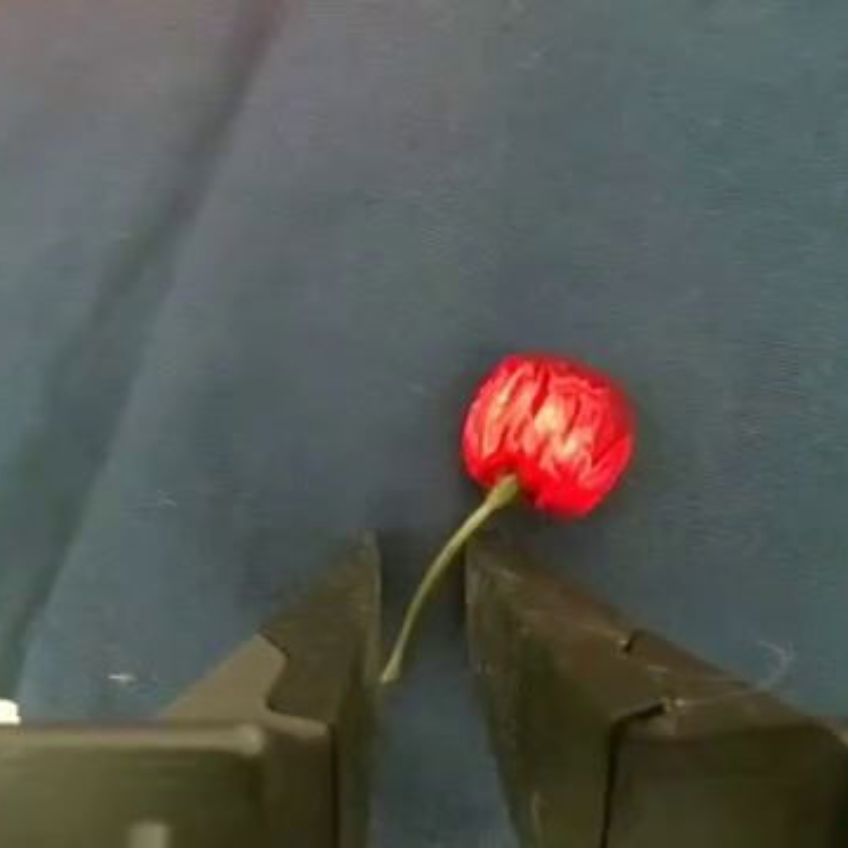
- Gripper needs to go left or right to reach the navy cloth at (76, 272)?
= left
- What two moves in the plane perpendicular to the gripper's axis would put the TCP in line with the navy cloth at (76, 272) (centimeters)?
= left: 5.1, up: 3.8
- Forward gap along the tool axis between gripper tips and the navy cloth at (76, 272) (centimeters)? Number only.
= 1.9
